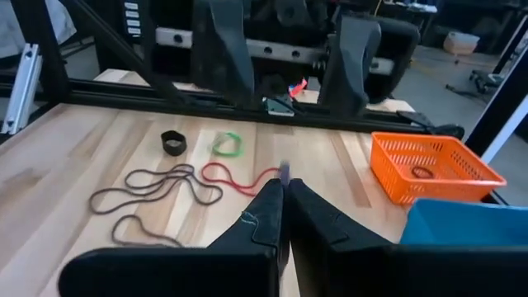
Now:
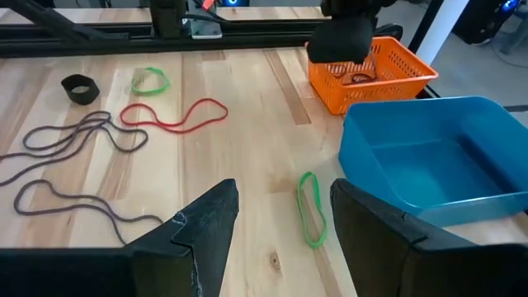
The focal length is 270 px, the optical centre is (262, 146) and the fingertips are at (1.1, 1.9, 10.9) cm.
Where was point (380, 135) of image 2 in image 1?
[446, 232]
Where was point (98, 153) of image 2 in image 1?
[180, 200]
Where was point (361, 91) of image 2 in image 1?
[424, 186]
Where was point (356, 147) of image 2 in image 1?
[420, 238]
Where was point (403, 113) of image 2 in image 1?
[469, 215]
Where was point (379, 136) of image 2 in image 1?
[445, 233]
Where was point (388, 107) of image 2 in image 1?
[454, 207]
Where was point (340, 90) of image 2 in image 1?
[402, 181]
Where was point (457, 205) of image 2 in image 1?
out of view
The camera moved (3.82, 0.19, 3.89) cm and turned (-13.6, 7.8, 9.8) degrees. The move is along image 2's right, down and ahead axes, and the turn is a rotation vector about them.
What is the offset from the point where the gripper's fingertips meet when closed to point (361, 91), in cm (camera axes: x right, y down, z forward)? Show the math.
In image 1: (424, 186)
Lens distortion: small, but there's too little parallax to triangulate reliably
Depth: about 33.3 cm
Right of the camera = (x - centre x) * depth / focal length = (361 - 262) * 33.3 / 270 = 12.2 cm
Down from the camera = (y - centre y) * depth / focal length = (91 - 146) * 33.3 / 270 = -6.8 cm
From the fingertips = (right, down, depth) - fingertips = (12.2, -6.8, 33.3) - (1.1, 1.9, 10.9) = (11.1, -8.7, 22.4) cm
Between the fingers? no
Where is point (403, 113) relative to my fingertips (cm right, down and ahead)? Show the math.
In image 1: (469, 215)
Lens distortion: small, but there's too little parallax to triangulate reliably
Depth: about 30.2 cm
Right of the camera = (x - centre x) * depth / focal length = (403 - 262) * 30.2 / 270 = 15.8 cm
Down from the camera = (y - centre y) * depth / focal length = (113 - 146) * 30.2 / 270 = -3.7 cm
From the fingertips = (right, down, depth) - fingertips = (15.8, -3.7, 30.2) - (1.1, 1.9, 10.9) = (14.7, -5.6, 19.3) cm
Between the fingers? no
